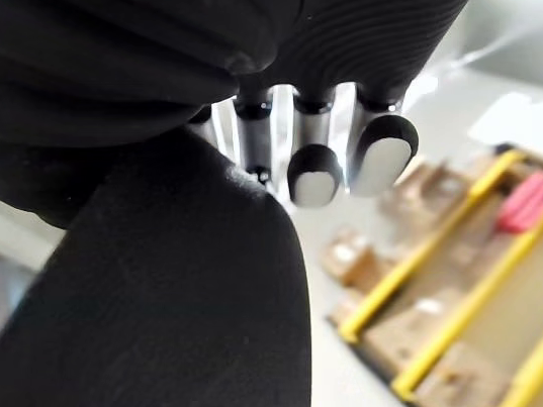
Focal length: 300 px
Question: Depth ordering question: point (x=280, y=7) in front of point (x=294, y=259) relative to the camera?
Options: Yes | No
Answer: Yes

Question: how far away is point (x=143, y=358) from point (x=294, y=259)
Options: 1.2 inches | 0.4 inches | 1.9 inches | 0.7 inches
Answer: 1.9 inches

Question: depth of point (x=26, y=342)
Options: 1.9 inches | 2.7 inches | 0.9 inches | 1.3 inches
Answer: 2.7 inches

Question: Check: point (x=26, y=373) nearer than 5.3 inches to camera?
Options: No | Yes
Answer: Yes

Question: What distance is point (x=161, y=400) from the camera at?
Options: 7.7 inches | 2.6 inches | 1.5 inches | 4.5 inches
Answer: 2.6 inches

